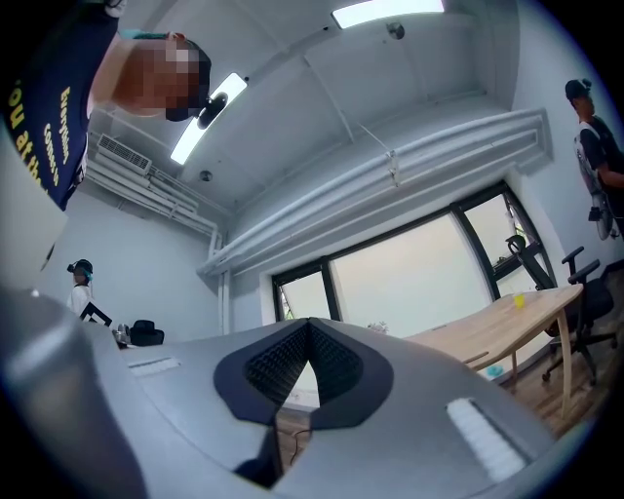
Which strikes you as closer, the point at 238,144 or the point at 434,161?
the point at 434,161

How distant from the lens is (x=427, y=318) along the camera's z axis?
1.189m

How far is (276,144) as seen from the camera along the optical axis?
1881 millimetres

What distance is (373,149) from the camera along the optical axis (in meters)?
1.599

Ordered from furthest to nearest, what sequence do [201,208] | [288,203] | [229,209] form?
1. [229,209]
2. [201,208]
3. [288,203]

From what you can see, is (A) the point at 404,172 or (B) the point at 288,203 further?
(B) the point at 288,203

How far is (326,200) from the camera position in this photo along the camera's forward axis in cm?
139.2

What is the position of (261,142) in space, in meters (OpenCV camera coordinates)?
(-0.729, -1.504, 1.816)

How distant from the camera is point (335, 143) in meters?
1.973

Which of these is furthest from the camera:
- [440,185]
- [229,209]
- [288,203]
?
[229,209]

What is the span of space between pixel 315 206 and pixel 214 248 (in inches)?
74.28

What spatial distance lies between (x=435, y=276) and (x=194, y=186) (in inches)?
147.70

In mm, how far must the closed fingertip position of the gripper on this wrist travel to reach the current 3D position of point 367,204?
1592

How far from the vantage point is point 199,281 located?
7.086 ft

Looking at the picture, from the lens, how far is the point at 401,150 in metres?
0.931

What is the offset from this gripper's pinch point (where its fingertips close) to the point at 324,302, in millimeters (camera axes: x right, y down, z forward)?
(161, 672, 1741)

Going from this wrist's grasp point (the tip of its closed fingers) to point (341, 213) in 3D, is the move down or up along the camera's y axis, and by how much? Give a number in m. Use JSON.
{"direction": "up", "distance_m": 0.415}

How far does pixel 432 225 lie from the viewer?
1408 mm

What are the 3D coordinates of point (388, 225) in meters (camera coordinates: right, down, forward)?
(0.817, -0.228, 1.476)

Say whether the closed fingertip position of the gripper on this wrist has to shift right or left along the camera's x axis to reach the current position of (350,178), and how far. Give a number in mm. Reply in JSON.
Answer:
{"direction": "right", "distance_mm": 315}

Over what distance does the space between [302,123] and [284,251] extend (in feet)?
5.890

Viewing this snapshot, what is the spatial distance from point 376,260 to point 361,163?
3.956 ft

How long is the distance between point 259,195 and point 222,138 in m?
1.104

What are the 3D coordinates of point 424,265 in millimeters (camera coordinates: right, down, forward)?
(1200, 201, 1354)

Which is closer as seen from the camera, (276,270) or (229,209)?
(276,270)

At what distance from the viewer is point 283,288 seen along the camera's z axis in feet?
7.369

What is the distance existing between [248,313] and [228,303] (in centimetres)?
38.0
